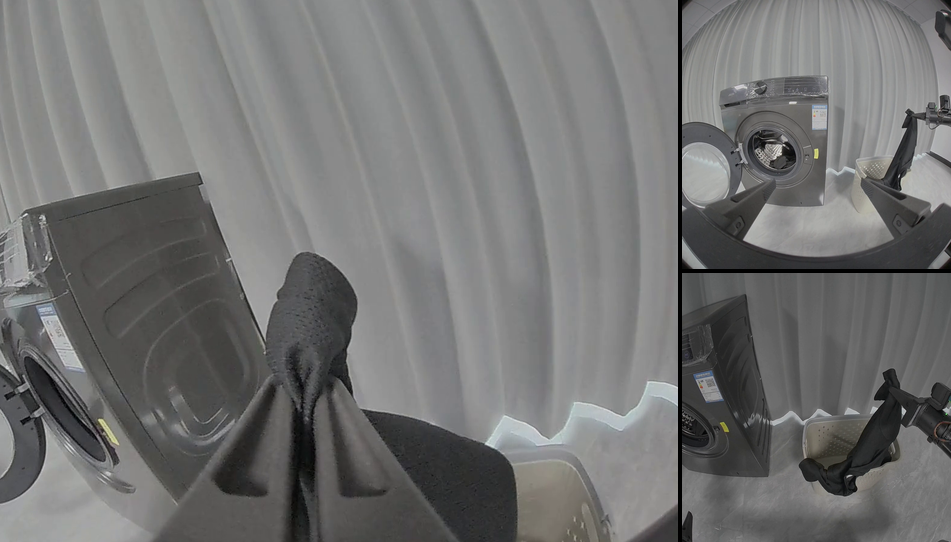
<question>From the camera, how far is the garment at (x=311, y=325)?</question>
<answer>9.1cm</answer>
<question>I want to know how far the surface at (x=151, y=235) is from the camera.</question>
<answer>49.3cm</answer>
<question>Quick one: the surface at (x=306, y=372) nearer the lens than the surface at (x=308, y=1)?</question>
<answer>Yes</answer>
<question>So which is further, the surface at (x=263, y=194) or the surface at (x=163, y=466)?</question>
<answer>The surface at (x=263, y=194)</answer>
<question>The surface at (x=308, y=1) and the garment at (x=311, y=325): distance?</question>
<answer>62.8cm</answer>
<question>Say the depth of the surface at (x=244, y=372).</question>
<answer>67.1cm</answer>
